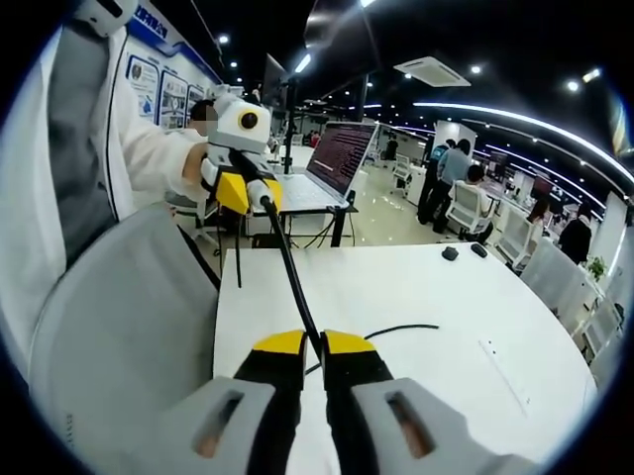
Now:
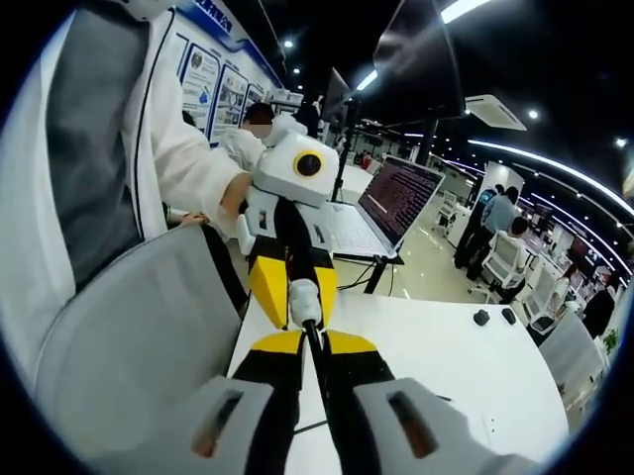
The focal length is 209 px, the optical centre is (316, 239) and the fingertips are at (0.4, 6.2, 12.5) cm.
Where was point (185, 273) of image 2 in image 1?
[159, 251]
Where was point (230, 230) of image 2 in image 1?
[193, 197]
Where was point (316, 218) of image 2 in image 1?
[259, 159]
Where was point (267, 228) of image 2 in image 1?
[225, 161]
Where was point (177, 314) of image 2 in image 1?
[156, 290]
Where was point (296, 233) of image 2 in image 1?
[246, 165]
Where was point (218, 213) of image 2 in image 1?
[182, 183]
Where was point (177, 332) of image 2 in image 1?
[159, 305]
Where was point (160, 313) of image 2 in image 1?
[140, 290]
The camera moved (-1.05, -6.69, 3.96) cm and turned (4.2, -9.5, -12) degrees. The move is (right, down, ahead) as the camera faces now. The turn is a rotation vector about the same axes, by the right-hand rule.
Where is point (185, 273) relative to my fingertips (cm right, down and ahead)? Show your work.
In image 1: (159, 251)
Lens distortion: too large to triangulate
Estimated depth ≈ 27.7 cm
Right of the camera ≈ -20.5 cm
Down from the camera ≈ 5.4 cm
Offset = (right, down, depth) - fingertips = (-20.5, 5.4, 27.7) - (0.4, 6.2, 12.5) = (-20.9, -0.8, 15.2) cm
Between the fingers? no
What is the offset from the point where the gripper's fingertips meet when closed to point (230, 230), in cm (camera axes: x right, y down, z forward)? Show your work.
In image 1: (193, 197)
Lens distortion: too large to triangulate
Estimated depth ≈ 27.4 cm
Right of the camera ≈ -12.1 cm
Down from the camera ≈ -1.2 cm
Offset = (right, down, depth) - fingertips = (-12.1, -1.2, 27.4) - (0.4, 6.2, 12.5) = (-12.5, -7.4, 14.9) cm
Between the fingers? no
